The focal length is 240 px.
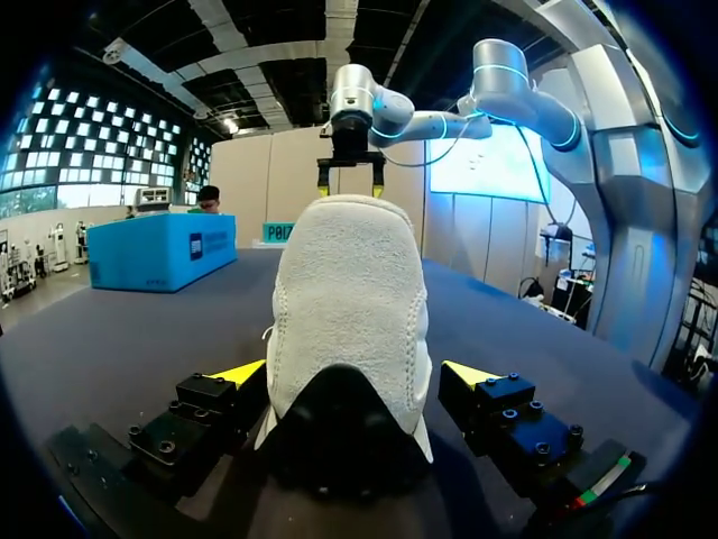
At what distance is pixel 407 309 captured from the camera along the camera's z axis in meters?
0.068

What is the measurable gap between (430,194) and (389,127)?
1.769m

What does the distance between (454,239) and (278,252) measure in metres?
1.924

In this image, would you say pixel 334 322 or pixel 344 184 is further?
pixel 344 184

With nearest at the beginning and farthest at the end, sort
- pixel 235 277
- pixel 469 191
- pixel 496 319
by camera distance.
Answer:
pixel 496 319 < pixel 235 277 < pixel 469 191

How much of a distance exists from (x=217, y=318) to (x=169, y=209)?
151.04 inches

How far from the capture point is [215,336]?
21.7cm

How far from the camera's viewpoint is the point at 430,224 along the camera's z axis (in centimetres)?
218.8

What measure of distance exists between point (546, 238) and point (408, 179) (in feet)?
6.160

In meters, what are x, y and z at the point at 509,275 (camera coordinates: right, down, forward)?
(1.776, 0.008, 2.347)

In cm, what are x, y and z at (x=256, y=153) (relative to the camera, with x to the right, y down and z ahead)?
(-109.3, -132.2, 216.9)

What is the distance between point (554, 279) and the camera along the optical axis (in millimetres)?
2093

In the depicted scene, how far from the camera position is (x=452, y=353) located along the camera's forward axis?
0.212 m

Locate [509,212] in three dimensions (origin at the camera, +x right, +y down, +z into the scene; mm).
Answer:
(1681, -684, 2154)

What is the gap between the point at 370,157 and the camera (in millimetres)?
428

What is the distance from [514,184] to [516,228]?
918mm

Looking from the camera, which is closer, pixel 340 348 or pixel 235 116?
pixel 340 348

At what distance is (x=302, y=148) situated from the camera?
84.19 inches

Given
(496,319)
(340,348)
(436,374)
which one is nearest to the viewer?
(340,348)

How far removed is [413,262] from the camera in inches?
2.76

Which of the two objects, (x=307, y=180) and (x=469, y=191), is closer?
(x=469, y=191)

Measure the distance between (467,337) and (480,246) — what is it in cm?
238.4

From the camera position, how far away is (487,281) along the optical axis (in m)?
2.370
